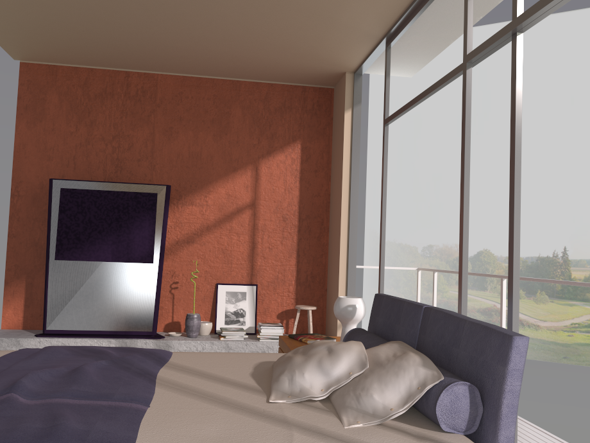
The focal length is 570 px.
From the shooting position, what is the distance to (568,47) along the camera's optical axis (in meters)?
20.6

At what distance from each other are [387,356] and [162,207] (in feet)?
13.0

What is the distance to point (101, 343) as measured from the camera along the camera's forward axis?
5.60 metres

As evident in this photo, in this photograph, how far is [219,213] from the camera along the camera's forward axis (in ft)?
21.0

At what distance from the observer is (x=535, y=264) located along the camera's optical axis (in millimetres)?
20728

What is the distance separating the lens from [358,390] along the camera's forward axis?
228 centimetres

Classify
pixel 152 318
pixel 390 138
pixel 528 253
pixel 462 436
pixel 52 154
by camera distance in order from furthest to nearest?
pixel 390 138 > pixel 528 253 > pixel 52 154 > pixel 152 318 > pixel 462 436

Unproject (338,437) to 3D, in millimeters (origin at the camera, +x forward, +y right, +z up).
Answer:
(1961, 151, -742)

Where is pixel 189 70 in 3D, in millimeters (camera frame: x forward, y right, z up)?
(6296, -1170, 1668)

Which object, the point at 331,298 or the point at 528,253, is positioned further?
the point at 528,253

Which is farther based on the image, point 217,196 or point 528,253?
point 528,253

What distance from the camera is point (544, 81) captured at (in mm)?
20991

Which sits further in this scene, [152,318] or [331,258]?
[331,258]

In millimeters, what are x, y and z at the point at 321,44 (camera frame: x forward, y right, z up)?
(5343, 251, 1664)

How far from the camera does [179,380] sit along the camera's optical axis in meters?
2.72

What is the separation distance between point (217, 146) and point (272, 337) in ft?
7.26

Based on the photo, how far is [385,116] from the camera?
5112 millimetres

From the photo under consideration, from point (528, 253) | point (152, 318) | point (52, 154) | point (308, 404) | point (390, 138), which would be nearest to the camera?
point (308, 404)

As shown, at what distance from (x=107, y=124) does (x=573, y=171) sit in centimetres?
1848

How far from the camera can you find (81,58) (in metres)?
6.02

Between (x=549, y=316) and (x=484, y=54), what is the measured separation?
63.6ft

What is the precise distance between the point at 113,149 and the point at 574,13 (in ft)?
65.6

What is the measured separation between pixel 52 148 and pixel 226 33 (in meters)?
2.43
